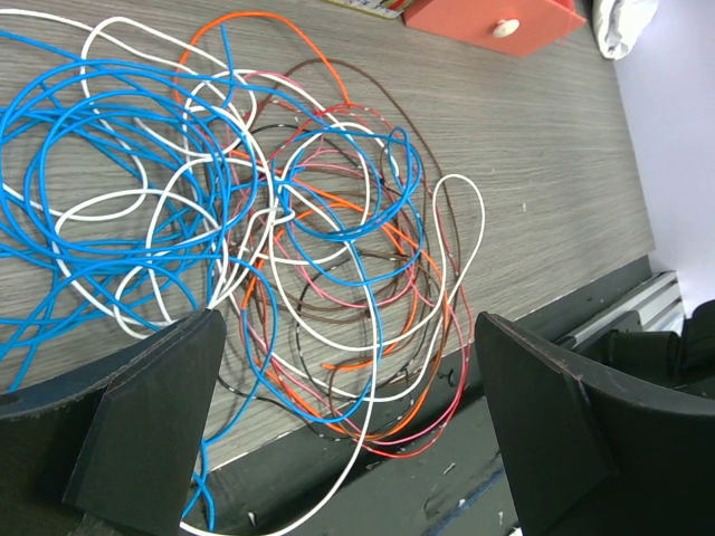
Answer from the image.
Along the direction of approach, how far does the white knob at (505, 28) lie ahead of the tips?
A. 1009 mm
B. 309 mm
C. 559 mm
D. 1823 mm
B
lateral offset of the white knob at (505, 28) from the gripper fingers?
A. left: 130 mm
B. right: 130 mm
B
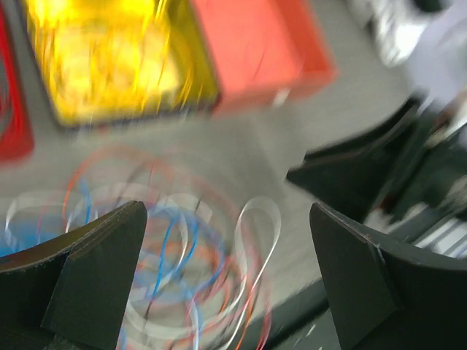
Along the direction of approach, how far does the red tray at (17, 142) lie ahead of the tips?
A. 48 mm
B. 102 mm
B
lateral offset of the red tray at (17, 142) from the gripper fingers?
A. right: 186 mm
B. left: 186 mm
B
